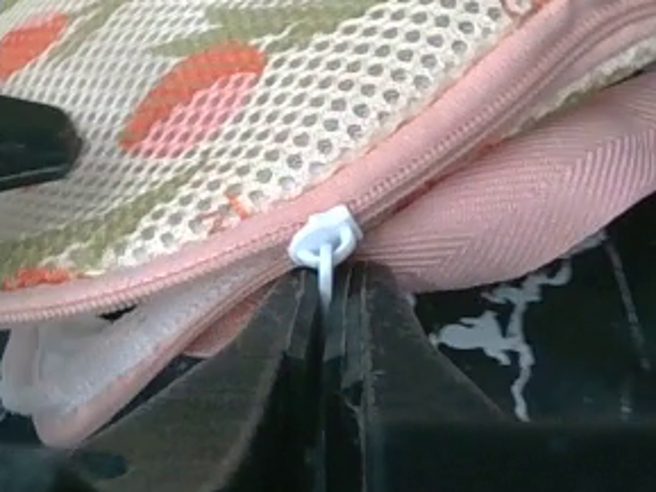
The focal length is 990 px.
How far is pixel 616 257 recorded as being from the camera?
0.745ft

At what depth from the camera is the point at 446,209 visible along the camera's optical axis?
6.28 inches

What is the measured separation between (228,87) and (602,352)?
12.5 cm

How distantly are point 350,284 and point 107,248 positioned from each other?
35 millimetres

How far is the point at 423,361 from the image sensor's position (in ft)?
0.333

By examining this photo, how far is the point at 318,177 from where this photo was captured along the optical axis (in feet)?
0.437

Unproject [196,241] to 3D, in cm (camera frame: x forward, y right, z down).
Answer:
(13.8, -1.8, -0.1)

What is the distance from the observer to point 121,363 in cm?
17.5

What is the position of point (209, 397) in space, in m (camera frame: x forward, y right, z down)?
(0.092, -0.011, 0.014)

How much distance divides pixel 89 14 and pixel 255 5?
38 mm

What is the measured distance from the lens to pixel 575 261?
0.232 metres

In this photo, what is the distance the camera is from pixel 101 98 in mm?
158

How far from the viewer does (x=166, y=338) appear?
16.4 cm

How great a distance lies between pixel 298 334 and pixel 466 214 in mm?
54

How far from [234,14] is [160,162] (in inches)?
1.11

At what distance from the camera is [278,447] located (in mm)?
92

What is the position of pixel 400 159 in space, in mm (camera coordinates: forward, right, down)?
(132, 10, -12)

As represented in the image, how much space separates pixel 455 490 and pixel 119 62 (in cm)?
13.4
